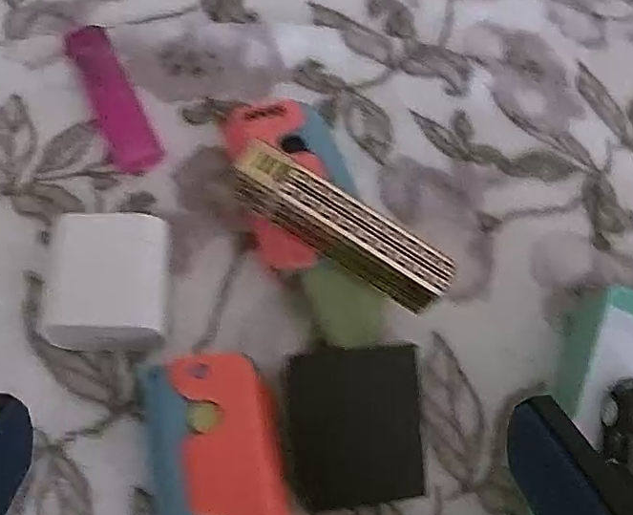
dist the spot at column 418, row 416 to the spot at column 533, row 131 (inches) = 6
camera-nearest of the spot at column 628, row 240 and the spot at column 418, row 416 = spot at column 418, row 416
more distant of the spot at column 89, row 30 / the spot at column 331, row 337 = spot at column 89, row 30
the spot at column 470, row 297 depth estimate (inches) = 9
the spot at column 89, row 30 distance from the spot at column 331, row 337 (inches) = 7
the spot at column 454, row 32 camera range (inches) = 11
